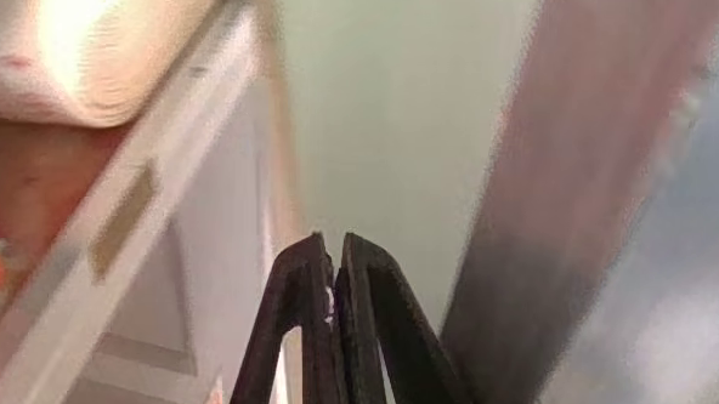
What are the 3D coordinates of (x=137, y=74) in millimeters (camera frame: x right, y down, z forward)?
(-161, -92, 567)

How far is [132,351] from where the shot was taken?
57.3cm

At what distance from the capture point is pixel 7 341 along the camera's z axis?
0.407 meters

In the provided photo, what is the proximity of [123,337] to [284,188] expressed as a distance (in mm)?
375

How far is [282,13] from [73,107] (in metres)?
0.301

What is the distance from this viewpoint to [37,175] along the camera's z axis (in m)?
0.491

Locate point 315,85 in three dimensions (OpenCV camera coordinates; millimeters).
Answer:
(-47, -114, 803)

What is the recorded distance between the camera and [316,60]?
2.575 feet

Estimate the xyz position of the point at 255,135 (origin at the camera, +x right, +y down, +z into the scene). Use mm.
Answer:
(-109, -67, 811)

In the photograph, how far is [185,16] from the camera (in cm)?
62.7

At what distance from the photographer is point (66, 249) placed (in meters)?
0.463

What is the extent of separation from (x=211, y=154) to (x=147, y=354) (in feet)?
0.621

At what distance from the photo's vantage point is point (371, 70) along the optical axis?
785 millimetres

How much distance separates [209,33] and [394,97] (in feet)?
0.696

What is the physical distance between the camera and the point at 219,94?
0.685 metres

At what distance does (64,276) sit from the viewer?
0.454 m

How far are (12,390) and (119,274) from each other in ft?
0.442
